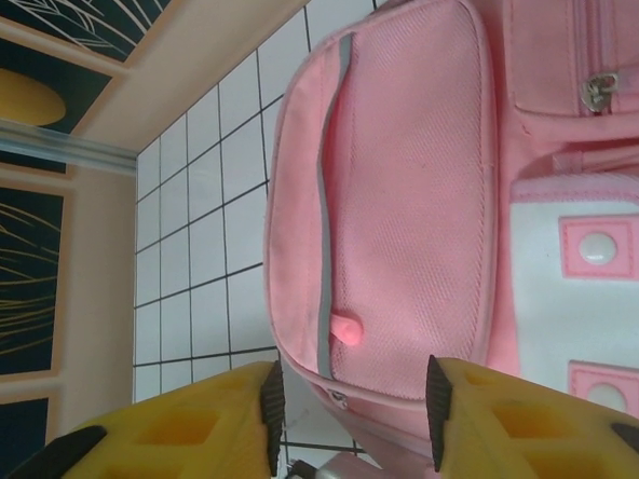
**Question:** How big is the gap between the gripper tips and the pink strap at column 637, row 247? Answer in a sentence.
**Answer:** The pink strap at column 637, row 247 sits 12.3 cm from the gripper's fingertips.

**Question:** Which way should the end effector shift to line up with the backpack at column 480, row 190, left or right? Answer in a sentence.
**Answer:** To line up with the backpack, the gripper must shift right.

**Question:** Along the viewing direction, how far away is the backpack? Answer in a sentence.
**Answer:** In this image, the depth of the backpack is roughly 19.7 cm.

